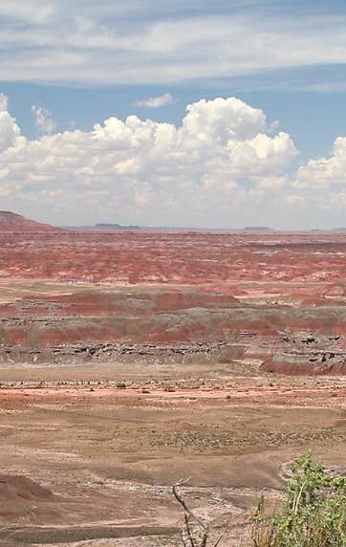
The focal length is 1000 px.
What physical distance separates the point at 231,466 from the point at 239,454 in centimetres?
249

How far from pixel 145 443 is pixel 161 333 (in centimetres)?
3532

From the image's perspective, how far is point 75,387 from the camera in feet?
204

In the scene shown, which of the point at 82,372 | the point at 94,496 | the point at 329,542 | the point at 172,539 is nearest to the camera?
the point at 329,542

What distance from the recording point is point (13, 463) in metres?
39.8

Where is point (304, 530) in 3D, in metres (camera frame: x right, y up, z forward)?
(1.39, -2.71, 10.38)

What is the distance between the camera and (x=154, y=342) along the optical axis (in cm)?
7763

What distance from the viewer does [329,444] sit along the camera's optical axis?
4339 centimetres

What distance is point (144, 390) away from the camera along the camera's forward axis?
6063cm

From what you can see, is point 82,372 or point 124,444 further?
point 82,372

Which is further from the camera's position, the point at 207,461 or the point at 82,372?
the point at 82,372

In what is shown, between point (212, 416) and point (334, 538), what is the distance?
135ft

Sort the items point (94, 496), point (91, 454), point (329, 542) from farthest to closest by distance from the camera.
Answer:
point (91, 454), point (94, 496), point (329, 542)

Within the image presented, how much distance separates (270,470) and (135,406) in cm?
1712

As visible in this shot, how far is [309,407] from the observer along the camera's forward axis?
53785mm

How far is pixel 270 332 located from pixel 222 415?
93.3 ft

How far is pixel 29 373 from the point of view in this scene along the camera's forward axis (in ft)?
229

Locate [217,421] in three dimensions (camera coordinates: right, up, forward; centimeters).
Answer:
(223, -741, 4975)

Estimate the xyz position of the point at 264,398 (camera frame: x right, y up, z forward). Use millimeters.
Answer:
(5268, -7223, 57433)

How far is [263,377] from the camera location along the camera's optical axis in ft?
222

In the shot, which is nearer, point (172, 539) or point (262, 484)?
point (172, 539)

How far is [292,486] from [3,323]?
70.3 meters

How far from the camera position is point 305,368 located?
69.4m
